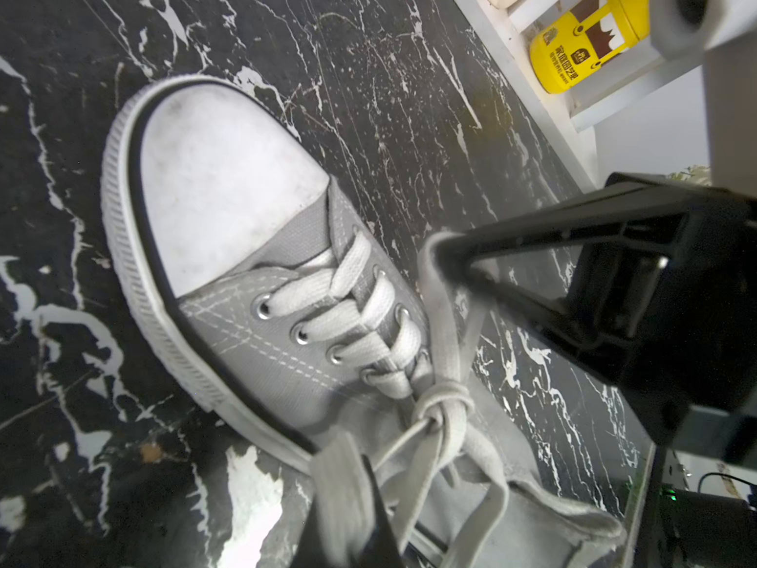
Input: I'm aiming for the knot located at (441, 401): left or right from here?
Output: right
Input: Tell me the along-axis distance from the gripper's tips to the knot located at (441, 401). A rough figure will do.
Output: 3 centimetres
